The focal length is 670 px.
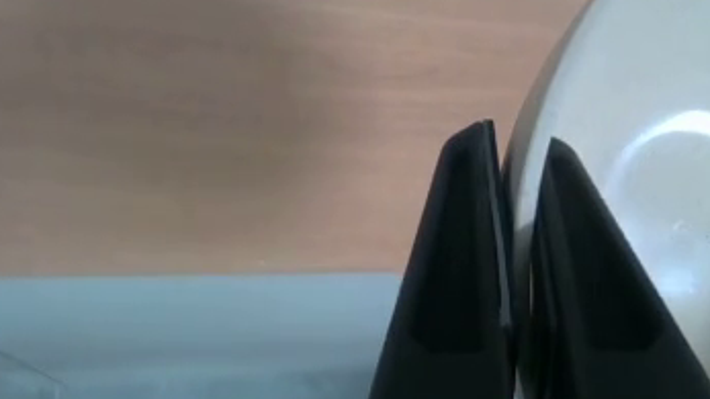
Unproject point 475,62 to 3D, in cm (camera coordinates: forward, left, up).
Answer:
(37.7, -7.1, 8.0)

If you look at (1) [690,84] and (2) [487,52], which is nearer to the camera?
(1) [690,84]

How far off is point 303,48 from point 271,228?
103 mm

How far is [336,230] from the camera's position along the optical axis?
32.1 centimetres

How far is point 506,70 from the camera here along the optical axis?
379 mm

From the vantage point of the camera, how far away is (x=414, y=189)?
337 mm

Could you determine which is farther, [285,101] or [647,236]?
[285,101]

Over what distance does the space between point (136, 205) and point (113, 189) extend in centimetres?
1.2

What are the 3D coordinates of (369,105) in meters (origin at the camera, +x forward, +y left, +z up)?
(0.351, -0.009, 0.050)

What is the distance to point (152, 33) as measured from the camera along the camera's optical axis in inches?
13.44

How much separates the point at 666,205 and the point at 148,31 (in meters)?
0.270

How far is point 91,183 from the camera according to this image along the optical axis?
30.7 cm

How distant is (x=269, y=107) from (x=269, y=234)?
2.62 inches

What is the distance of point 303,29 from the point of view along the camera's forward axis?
362 millimetres

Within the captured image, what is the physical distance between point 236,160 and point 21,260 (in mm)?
96

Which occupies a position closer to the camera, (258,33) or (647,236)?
(647,236)

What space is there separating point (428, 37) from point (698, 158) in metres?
0.239

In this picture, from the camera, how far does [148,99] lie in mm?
328

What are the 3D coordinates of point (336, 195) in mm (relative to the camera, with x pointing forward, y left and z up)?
(328, 8, 2)

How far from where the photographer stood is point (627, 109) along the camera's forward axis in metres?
0.147

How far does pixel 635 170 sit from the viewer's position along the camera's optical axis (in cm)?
15.4
